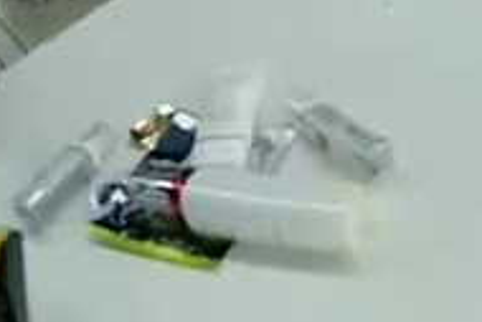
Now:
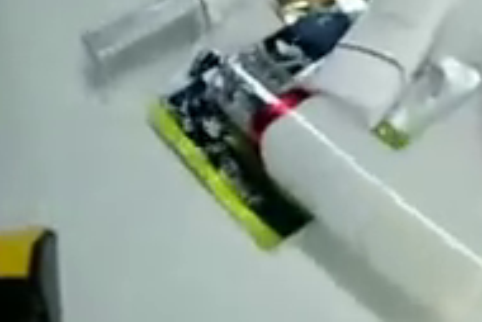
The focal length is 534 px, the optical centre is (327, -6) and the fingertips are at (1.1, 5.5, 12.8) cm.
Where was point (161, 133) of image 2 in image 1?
[102, 242]
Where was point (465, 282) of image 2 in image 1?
[344, 223]
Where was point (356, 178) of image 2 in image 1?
[253, 204]
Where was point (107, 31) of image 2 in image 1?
[28, 188]
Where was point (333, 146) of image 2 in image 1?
[227, 192]
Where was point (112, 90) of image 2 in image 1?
[49, 231]
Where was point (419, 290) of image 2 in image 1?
[324, 244]
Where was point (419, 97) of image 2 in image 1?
[261, 158]
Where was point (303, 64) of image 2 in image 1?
[177, 164]
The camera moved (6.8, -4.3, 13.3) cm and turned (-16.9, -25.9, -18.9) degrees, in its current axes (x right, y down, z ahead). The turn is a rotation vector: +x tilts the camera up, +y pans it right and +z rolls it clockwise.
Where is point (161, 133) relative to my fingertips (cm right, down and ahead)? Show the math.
Same point in image 1: (102, 242)
Lens distortion: too large to triangulate
Depth by eye ≈ 28.3 cm
Right of the camera ≈ -9.3 cm
Down from the camera ≈ 7.8 cm
Offset = (right, down, depth) − fingertips = (-9.3, 7.8, 28.3) − (1.1, 5.5, 12.8) = (-10.4, 2.3, 15.5) cm
Would the fingertips close on that exact spot? no
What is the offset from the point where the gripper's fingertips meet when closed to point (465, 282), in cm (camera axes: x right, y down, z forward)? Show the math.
Same point in image 1: (344, 223)
Lens distortion: too large to triangulate
Depth by eye ≈ 18.5 cm
Right of the camera ≈ 5.5 cm
Down from the camera ≈ 11.5 cm
Offset = (right, down, depth) − fingertips = (5.5, 11.5, 18.5) − (1.1, 5.5, 12.8) = (4.4, 6.0, 5.7) cm
Would the fingertips close on that exact spot? no
